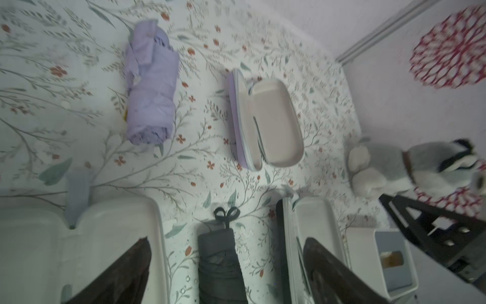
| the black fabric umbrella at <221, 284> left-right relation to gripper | Left. |
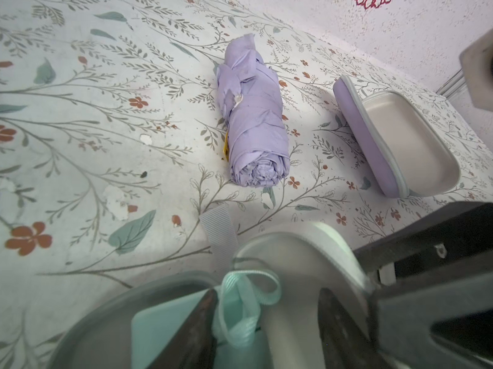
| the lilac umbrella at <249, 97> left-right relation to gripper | Left. |
